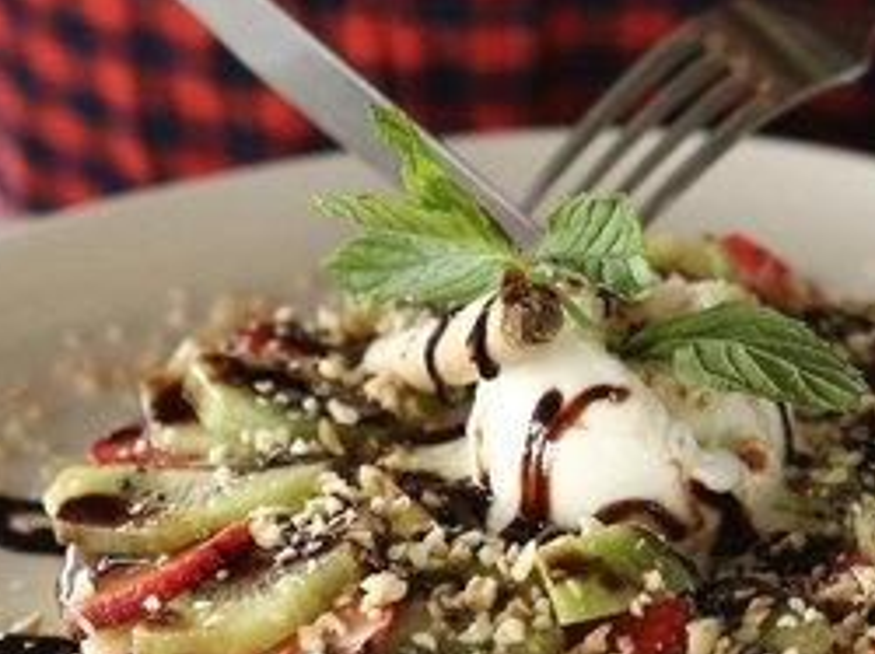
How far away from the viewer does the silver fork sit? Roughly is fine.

74 centimeters

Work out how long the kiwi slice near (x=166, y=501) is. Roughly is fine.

4 centimeters

